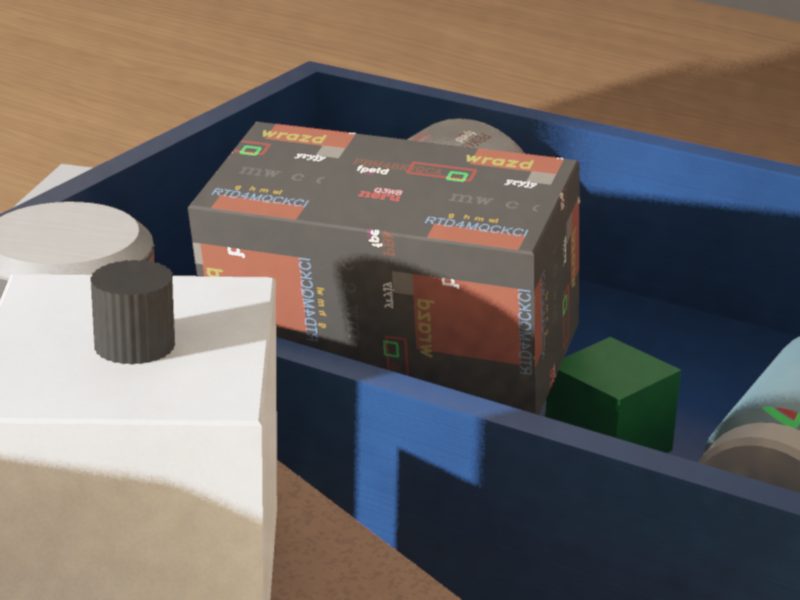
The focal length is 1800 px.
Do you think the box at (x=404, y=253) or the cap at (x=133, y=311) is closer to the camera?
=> the cap
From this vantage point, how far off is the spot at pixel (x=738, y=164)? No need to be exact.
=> 76 centimeters
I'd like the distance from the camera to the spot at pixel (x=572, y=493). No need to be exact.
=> 55 centimeters
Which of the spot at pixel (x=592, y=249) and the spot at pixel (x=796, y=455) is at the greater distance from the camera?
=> the spot at pixel (x=592, y=249)
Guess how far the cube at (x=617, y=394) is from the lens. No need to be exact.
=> 65 centimeters
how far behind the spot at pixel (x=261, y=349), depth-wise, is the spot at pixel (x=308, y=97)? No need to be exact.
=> 42 centimeters
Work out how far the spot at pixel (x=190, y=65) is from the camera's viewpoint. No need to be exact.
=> 108 centimeters
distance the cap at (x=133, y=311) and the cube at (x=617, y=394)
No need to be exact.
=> 27 centimeters
